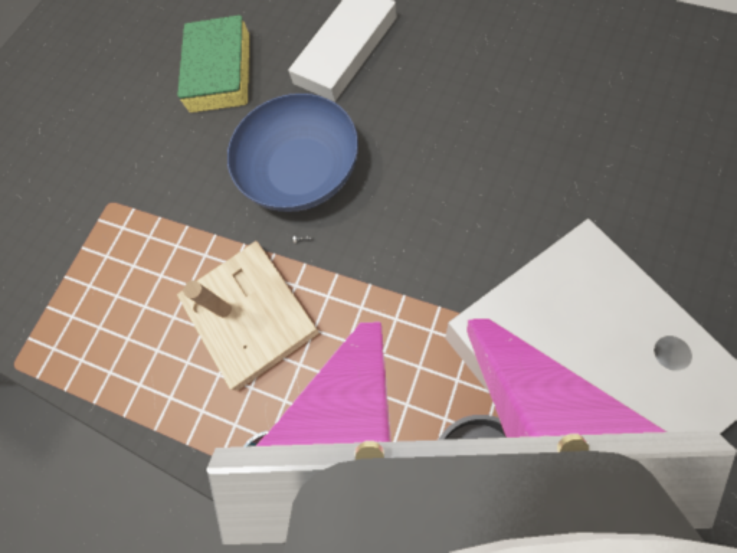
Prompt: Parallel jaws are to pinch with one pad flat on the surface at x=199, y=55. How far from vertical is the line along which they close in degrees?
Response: 0°.

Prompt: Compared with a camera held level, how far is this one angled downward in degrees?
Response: 69°.

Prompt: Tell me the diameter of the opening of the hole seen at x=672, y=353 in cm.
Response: 2.7 centimetres.

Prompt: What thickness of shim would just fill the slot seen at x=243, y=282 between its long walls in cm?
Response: 1.2 centimetres.

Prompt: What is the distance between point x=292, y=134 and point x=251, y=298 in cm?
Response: 20.1 centimetres.

